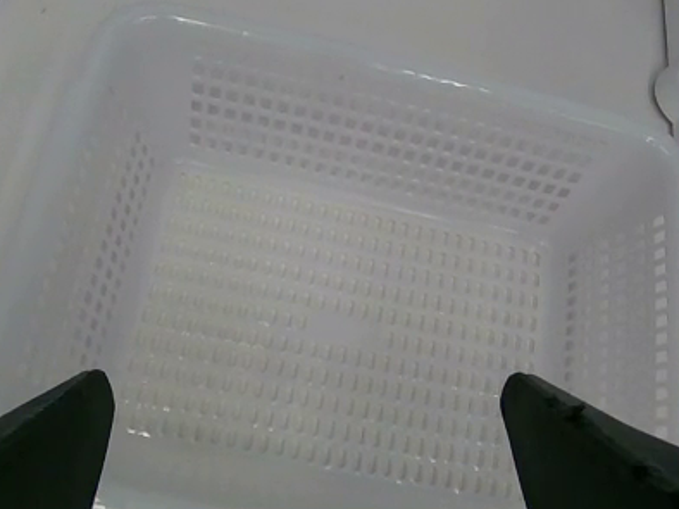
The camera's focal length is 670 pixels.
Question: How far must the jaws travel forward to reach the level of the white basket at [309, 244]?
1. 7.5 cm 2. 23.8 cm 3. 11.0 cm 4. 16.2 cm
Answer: 2.

